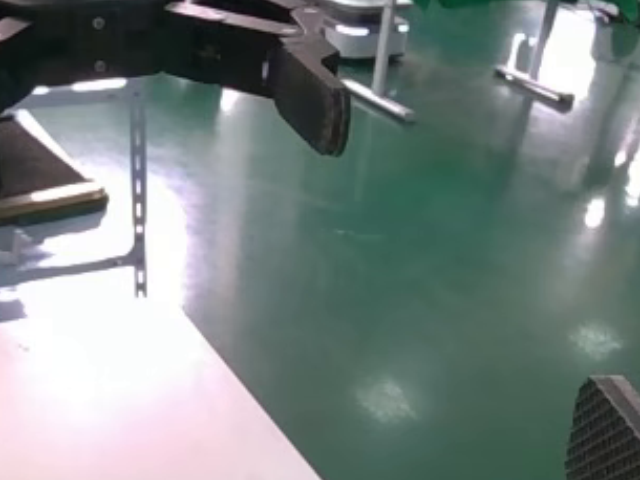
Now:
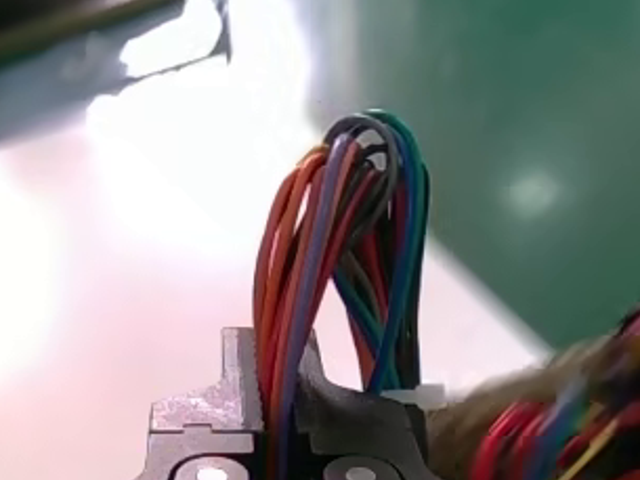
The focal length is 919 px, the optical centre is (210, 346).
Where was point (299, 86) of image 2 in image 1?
[192, 289]
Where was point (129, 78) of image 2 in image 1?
[51, 268]
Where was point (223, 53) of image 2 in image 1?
[137, 264]
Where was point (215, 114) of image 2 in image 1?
[142, 333]
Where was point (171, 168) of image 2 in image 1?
[102, 376]
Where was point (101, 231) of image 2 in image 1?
[39, 424]
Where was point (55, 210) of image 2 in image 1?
out of view
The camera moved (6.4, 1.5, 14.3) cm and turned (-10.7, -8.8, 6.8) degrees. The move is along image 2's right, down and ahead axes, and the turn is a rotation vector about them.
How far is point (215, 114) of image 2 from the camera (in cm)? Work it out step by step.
Same point in image 1: (142, 333)
Lens distortion: small
Corrected for the turn = (142, 333) rotated by (10.7, 8.8, -6.8) degrees = (272, 159)
Shift in x = 272 − 215 = 57 px
Pixels from centre = 272 − 210 = 62 px
Depth = (focal length × move right − pixels from centre × move ahead) / shift = (919 × 6.4 − 62 × 14.3) / 57 = (5881.6 − 886.6) / 57 = 4995 / 57 = 87.6 cm
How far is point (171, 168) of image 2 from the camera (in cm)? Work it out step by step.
Same point in image 1: (102, 376)
Lens distortion: small
Corrected for the turn = (102, 376) rotated by (10.7, 8.8, -6.8) degrees = (237, 208)
Shift in x = 237 − 171 = 66 px
Pixels from centre = 237 − 210 = 27 px
Depth = (focal length × move right − pixels from centre × move ahead) / shift = (919 × 6.4 − 27 × 14.3) / 66 = (5881.6 − 386.1) / 66 = 5495.5 / 66 = 83.3 cm
